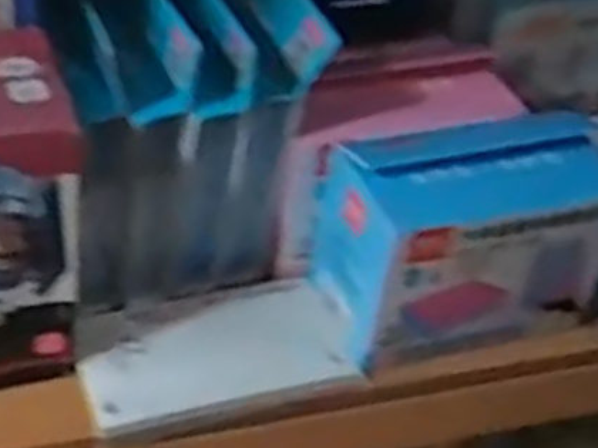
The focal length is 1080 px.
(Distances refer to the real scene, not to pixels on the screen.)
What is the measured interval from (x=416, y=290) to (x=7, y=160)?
0.655 feet

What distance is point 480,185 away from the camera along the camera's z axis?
0.510 metres

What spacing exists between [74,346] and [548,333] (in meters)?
0.242

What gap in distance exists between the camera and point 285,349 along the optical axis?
0.534m

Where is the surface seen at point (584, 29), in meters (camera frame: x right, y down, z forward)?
(0.165, -0.113, 0.647)

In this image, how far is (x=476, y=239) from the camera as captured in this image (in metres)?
0.500

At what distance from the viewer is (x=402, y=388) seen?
550mm

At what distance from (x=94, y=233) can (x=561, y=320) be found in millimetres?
245

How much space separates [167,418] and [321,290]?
4.34 inches

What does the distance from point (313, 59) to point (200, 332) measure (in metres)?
0.146

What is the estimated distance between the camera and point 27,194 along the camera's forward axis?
422mm

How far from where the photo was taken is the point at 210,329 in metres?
0.536

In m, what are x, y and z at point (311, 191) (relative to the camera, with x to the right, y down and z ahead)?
(0.006, -0.016, 0.537)

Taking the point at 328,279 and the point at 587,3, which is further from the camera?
the point at 587,3

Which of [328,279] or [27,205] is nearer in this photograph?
[27,205]

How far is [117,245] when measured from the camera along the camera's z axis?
0.524 metres

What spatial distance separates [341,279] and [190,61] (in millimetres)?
138

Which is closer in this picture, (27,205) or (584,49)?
(27,205)

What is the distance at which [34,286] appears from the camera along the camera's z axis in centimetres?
45.9

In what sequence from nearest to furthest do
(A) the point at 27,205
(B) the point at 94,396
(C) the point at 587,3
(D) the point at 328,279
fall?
(A) the point at 27,205 < (B) the point at 94,396 < (D) the point at 328,279 < (C) the point at 587,3

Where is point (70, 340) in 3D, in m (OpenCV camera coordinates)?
(-0.106, 0.054, 0.490)

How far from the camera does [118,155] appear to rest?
49.0cm

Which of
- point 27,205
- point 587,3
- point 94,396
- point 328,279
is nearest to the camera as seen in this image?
point 27,205
